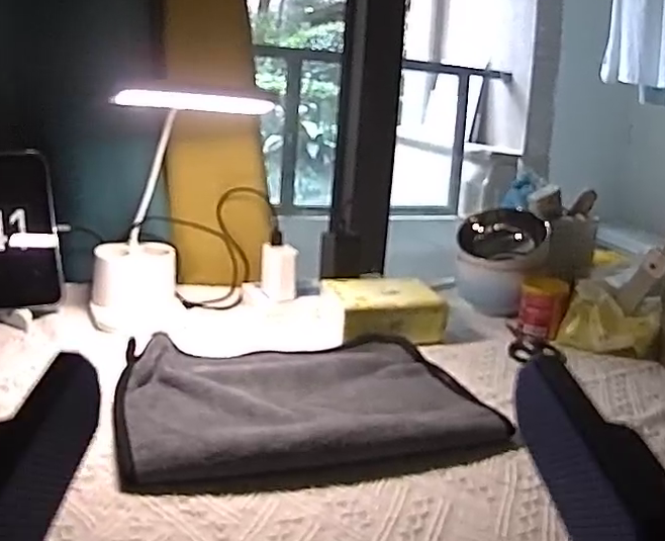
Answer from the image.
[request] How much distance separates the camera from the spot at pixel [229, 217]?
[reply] 72.5 centimetres.
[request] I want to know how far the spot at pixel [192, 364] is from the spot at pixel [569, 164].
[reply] 245.3 centimetres.
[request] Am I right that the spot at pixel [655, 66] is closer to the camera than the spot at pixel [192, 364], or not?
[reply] No.
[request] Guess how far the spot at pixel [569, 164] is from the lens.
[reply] 261.7 centimetres.
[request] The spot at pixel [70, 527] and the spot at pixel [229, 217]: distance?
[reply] 45.5 centimetres.
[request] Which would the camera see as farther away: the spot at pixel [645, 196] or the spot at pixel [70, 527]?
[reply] The spot at pixel [645, 196].
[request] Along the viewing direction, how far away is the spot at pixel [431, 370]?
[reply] 57.9 centimetres.
